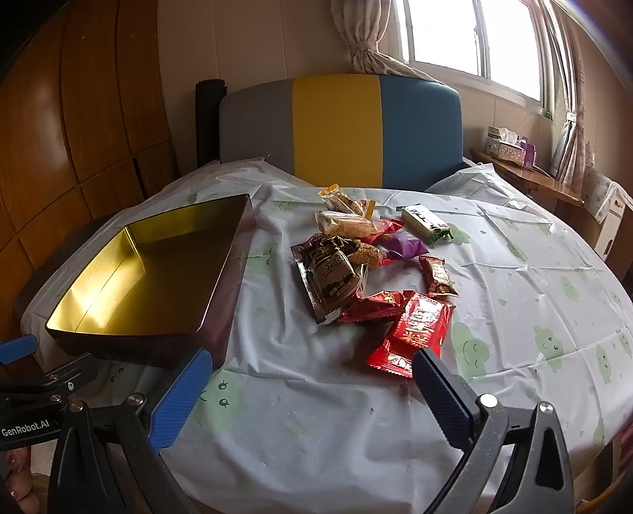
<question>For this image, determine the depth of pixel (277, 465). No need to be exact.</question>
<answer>Approximately 13 centimetres</answer>
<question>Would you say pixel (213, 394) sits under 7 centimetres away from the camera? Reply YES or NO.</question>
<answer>NO</answer>
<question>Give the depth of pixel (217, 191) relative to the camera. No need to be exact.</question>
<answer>Approximately 55 centimetres</answer>
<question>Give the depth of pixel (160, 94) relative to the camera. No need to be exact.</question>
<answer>Approximately 97 centimetres</answer>
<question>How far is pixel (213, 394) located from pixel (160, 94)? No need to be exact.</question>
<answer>Approximately 170 centimetres</answer>
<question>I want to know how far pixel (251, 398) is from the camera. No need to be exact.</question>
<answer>Approximately 17 centimetres</answer>
